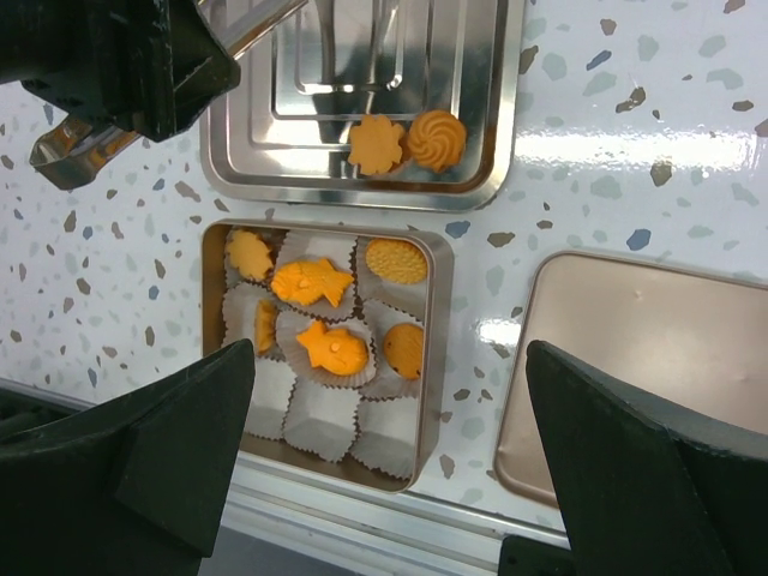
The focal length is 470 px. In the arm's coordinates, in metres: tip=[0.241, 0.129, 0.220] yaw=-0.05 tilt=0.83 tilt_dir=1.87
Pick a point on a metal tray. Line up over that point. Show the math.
Metal tray: pixel (399, 59)
Going straight down, the gripper lands at: (494, 289)
Gap right in the picture ≈ -0.070 m
Gap up in the picture ≈ 0.168 m
Picture right, in the arm's axes = (cos(yaw), sin(yaw)) = (cos(-0.05), sin(-0.05)) = (0.999, -0.050)
Picture up, in the arm's axes = (-sin(yaw), cos(yaw)) = (0.050, 0.999)
Move = gap right * picture right + gap up * picture up = -0.070 * (0.999, -0.050) + 0.168 * (0.050, 0.999) = (-0.062, 0.171) m
Target = tip + move = (0.241, 0.129) + (-0.062, 0.171) = (0.179, 0.300) m
Length of the move = sqrt((-0.062)^2 + 0.171^2) = 0.182 m
Lined up before moving (within 0.02 m)? 0.182 >= 0.02, so no
